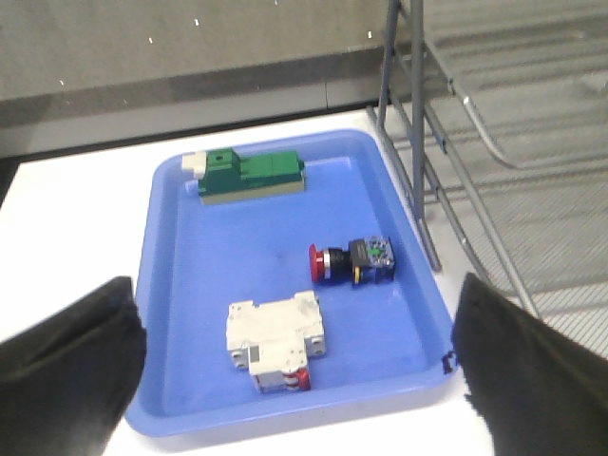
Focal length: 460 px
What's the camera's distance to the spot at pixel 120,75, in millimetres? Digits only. 576
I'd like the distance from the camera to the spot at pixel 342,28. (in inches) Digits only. 24.2
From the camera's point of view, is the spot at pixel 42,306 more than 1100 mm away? No.
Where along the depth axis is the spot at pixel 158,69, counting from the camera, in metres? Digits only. 0.578
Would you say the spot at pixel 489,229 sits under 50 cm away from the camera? Yes.
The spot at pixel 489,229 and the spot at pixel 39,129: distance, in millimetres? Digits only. 546
